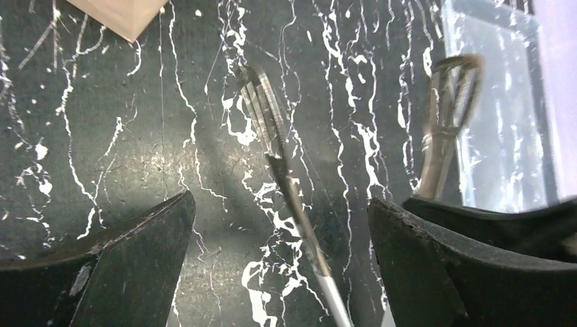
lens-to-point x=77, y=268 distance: 68 millimeters
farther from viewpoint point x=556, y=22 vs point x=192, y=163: point x=556, y=22
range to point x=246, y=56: 244 millimeters
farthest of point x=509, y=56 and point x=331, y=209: point x=509, y=56
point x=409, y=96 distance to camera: 332 millimeters
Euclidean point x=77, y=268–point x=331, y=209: 221 millimeters
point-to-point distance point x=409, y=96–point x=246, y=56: 195 millimeters
